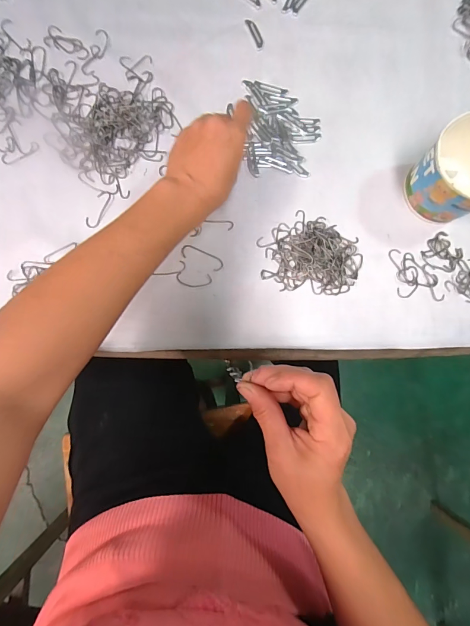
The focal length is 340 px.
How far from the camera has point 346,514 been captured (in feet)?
0.851

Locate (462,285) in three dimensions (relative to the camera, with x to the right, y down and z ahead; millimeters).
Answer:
(259, -31, 382)

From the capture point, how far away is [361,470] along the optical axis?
42.69 inches

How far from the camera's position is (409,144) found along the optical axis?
15.60 inches

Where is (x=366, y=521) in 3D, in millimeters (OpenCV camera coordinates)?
(427, 677, 1088)

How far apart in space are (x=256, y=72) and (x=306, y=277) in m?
0.254

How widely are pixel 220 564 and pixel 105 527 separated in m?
0.129

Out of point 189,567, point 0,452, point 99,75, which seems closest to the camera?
point 0,452

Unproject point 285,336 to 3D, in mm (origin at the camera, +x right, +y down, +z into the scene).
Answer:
(55, 25, 362)

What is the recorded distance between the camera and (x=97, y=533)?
335mm

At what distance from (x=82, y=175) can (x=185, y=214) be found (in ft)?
0.553

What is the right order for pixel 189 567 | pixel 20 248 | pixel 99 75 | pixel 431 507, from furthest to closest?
pixel 431 507, pixel 99 75, pixel 20 248, pixel 189 567

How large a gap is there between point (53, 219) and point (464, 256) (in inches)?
18.25

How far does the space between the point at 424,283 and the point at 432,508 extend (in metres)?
1.059

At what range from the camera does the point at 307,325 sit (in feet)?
1.198

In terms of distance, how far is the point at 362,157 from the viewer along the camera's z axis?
39.6cm

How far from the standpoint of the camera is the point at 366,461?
1.088 metres

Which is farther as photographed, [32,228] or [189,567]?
[32,228]

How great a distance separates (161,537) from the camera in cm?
29.5

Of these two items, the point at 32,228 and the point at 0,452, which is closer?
the point at 0,452

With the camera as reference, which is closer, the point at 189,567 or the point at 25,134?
the point at 189,567

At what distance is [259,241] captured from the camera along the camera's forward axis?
37.8 centimetres

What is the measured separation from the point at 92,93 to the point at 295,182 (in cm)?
25.3
